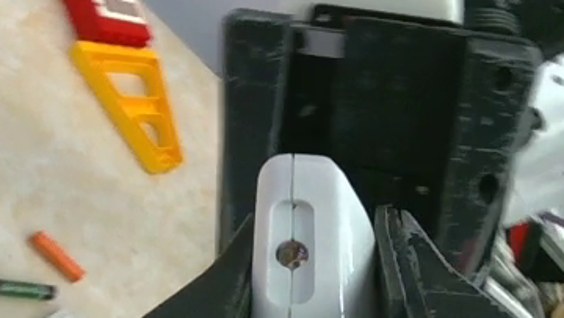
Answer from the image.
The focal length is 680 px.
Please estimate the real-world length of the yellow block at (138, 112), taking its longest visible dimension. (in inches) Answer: 4.9 inches
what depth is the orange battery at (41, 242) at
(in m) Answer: 0.453 meters
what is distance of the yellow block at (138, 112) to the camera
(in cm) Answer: 59.9 centimeters
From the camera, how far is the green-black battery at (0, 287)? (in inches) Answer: 16.3 inches
